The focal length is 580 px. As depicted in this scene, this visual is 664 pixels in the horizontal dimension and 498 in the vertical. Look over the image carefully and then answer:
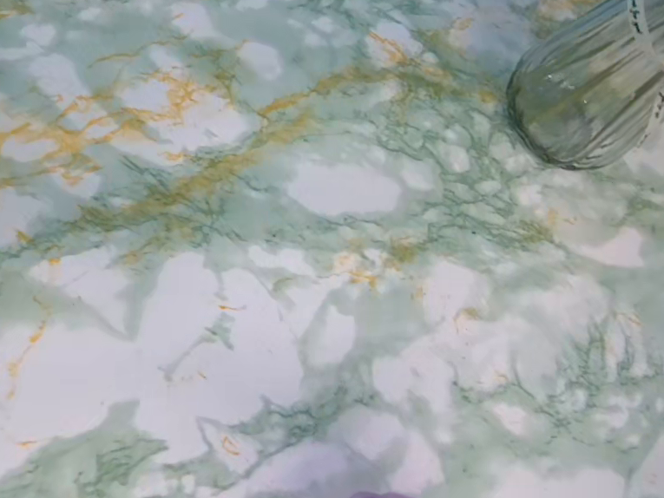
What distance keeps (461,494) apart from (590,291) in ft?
0.617

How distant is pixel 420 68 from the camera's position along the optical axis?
481 millimetres

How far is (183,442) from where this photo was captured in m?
0.307

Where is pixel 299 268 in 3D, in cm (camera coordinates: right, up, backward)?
(-2.4, -1.1, -37.3)

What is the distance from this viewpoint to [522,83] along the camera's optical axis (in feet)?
1.586

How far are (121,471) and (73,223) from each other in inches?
5.17

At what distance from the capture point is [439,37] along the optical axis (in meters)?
0.501

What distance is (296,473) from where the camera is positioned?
331 mm

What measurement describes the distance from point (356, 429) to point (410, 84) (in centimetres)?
25.1

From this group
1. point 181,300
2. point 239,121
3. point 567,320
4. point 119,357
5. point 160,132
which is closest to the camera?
point 119,357

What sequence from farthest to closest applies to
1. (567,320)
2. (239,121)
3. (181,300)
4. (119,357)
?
1. (567,320)
2. (239,121)
3. (181,300)
4. (119,357)

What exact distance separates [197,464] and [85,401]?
6.8 cm

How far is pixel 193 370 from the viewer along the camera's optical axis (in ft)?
1.055

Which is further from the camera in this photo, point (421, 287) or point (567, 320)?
point (567, 320)

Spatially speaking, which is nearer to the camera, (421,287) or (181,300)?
(181,300)

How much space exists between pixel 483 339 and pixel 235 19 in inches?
10.72

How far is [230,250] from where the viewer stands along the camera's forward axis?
0.355 meters

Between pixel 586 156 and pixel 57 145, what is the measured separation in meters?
0.386

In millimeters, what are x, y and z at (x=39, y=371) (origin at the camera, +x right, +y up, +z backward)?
(-153, -60, -284)

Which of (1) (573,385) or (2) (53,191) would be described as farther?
(1) (573,385)

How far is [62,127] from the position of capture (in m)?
0.331

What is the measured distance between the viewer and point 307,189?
39.5 cm

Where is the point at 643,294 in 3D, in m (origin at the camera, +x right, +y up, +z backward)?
(0.230, -0.032, -0.501)
